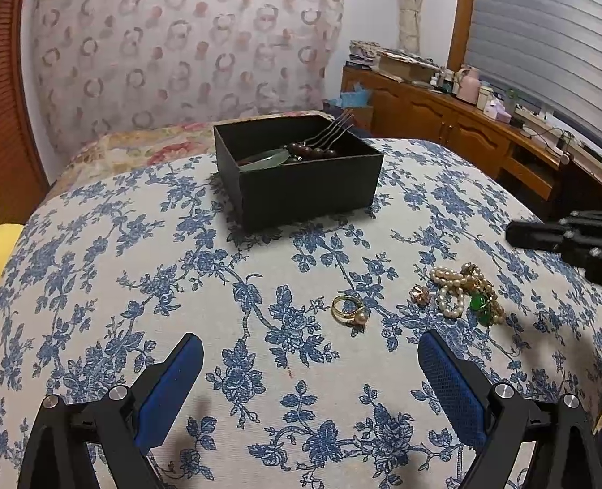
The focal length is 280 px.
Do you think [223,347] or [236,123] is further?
[236,123]

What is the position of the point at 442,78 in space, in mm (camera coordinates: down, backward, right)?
(-1162, -1465, 954)

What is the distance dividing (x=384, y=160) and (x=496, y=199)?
0.577ft

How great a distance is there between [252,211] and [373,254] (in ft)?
0.333

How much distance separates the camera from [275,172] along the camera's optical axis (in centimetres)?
19.6

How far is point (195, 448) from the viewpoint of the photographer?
0.102m

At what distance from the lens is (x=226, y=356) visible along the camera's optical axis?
14.5 cm

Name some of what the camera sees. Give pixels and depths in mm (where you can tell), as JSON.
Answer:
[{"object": "blue-flowered bed cover", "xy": [239, 293], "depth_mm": 180}, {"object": "gold ring", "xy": [347, 310]}, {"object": "black box", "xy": [298, 168], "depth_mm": 201}]

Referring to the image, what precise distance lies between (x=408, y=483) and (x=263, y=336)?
0.392 ft

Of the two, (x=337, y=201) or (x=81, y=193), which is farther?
(x=81, y=193)

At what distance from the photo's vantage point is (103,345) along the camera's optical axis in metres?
0.137

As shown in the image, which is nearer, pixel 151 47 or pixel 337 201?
pixel 337 201

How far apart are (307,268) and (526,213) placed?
349mm

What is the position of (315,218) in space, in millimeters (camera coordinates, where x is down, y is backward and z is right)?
(-23, -246, 13)

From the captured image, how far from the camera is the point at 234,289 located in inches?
7.16

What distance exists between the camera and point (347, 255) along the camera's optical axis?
213mm

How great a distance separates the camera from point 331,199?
0.237 metres

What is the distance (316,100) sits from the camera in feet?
6.748
